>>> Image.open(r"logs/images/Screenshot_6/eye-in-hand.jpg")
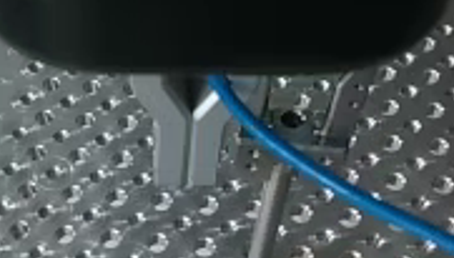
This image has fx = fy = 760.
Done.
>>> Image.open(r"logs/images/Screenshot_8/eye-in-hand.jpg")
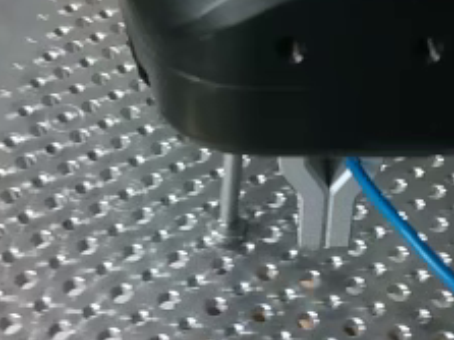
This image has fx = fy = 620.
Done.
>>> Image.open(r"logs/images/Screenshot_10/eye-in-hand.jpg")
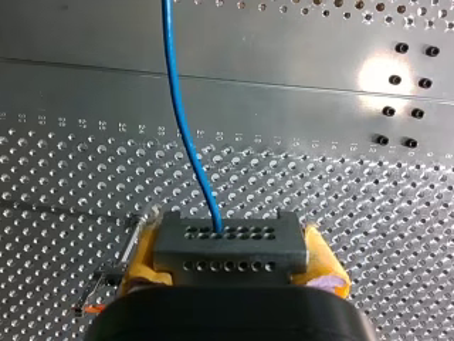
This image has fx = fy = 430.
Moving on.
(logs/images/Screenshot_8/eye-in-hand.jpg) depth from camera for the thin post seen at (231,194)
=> 261 mm
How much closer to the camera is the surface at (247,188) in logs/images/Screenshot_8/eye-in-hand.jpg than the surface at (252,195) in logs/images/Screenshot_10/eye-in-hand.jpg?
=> 159 mm
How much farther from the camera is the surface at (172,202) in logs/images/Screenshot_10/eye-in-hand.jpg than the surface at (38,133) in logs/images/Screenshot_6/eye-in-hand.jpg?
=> 111 mm
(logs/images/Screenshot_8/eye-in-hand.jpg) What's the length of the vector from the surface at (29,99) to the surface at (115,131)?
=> 48 mm
